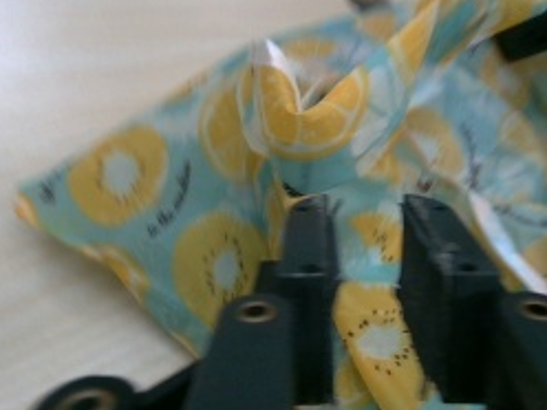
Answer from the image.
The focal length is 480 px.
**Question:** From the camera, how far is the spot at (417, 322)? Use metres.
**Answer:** It's roughly 0.086 m from the lens.

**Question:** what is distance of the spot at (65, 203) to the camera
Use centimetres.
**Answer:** Somewhere near 21.6 cm.

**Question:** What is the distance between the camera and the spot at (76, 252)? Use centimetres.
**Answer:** About 23.3 cm from the camera.

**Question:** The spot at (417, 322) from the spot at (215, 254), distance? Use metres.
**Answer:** Just about 0.133 m.

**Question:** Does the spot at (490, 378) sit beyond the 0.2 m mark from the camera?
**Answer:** no

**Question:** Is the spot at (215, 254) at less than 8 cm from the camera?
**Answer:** no

